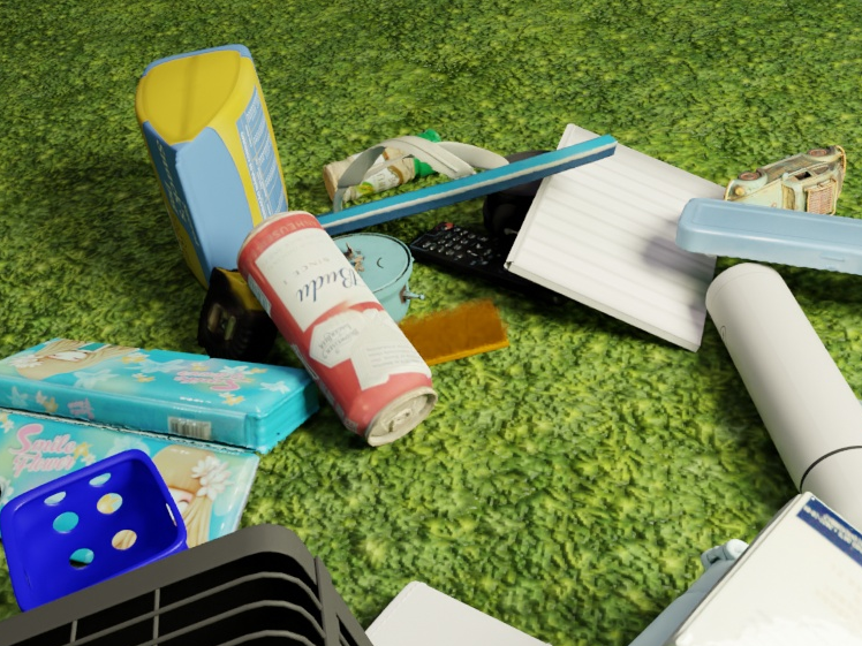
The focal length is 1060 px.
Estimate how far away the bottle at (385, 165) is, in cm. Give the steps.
Edge pixels: (323, 179), (440, 140)
Real span ~ 11.4 cm
Span in pixels = sqrt((440 - 323)**2 + (179 - 140)**2) = 123 px
Depth = focal length * real span / span in pixels = 1060 * 11.4 / 123 = 98.2 cm
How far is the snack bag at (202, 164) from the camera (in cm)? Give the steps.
Edge pixels: (170, 55), (234, 269)
Real span ~ 18.4 cm
Span in pixels = sqrt((234 - 170)**2 + (269 - 55)**2) = 223 px
Depth = focal length * real span / span in pixels = 1060 * 18.4 / 223 = 87.5 cm
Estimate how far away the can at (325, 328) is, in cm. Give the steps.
Edge pixels: (265, 219), (409, 430)
Real span ~ 17.3 cm
Span in pixels = sqrt((409 - 265)**2 + (430 - 219)**2) = 255 px
Depth = focal length * real span / span in pixels = 1060 * 17.3 / 255 = 71.9 cm
